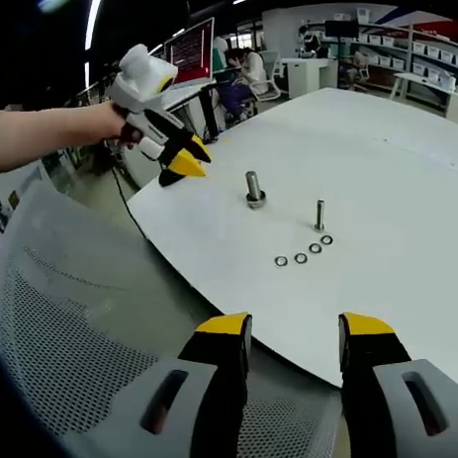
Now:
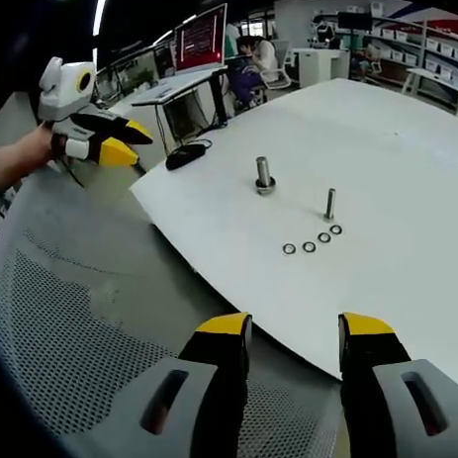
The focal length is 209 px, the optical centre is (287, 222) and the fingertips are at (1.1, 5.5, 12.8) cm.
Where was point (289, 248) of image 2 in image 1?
[281, 260]
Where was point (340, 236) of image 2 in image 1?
[331, 246]
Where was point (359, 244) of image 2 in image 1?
[351, 252]
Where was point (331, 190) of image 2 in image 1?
[320, 201]
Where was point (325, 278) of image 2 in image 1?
[318, 288]
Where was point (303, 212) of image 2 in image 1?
[294, 223]
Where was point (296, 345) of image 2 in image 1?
[293, 354]
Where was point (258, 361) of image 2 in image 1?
[256, 370]
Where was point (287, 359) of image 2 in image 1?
[285, 369]
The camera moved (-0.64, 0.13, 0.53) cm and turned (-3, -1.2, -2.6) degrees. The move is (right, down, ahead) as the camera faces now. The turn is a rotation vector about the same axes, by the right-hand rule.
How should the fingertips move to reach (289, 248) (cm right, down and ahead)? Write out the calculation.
Same point in image 1: (281, 260)
Lens distortion: small
Corrected for the turn = (281, 260) rotated by (3, 1.2, 2.6) degrees = (284, 249)
Disparity in x = 284 − 289 = -5 px, too small to triangulate
Estimated depth ≈ 29.6 cm
Right of the camera = (x − centre x) × depth / focal length = (289 − 287) × 29.6 / 209 = 0.3 cm
Down from the camera = (y − centre y) × depth / focal length = (248 − 222) × 29.6 / 209 = 3.7 cm
From the fingertips = (right, down, depth) − fingertips = (0.3, 3.7, 29.6) − (1.1, 5.5, 12.8) = (-0.8, -1.8, 16.8) cm
Would the fingertips close on that exact spot? no
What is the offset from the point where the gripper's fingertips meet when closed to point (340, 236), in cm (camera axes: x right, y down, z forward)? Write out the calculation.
Same point in image 1: (331, 246)
Lens distortion: small
Corrected for the turn = (331, 246) rotated by (3, 1.2, 2.6) degrees = (334, 237)
Disparity in x = 334 − 340 = -6 px, too small to triangulate
Estimated depth ≈ 30.2 cm
Right of the camera ≈ 7.9 cm
Down from the camera ≈ 2.1 cm
From the fingertips = (right, down, depth) − fingertips = (7.9, 2.1, 30.2) − (1.1, 5.5, 12.8) = (6.8, -3.4, 17.4) cm
Would the fingertips close on that exact spot? no
